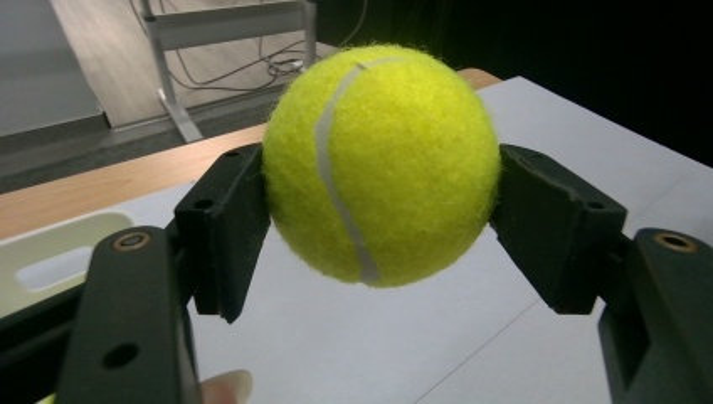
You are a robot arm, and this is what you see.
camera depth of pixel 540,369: 27.2 centimeters
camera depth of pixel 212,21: 159.4 centimeters
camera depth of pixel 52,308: 5.9 centimeters
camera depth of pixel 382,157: 7.0 centimeters
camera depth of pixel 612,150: 51.7 centimeters
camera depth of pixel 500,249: 35.8 centimeters
